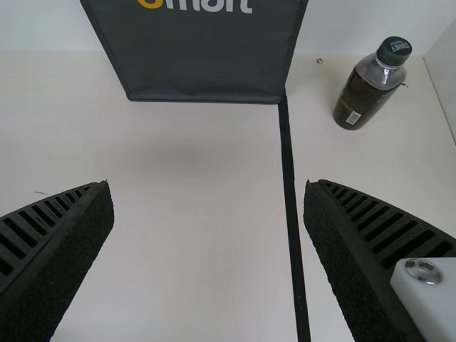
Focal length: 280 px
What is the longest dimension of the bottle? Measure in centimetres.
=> 16.7 cm
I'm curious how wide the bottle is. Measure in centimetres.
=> 7.2 cm
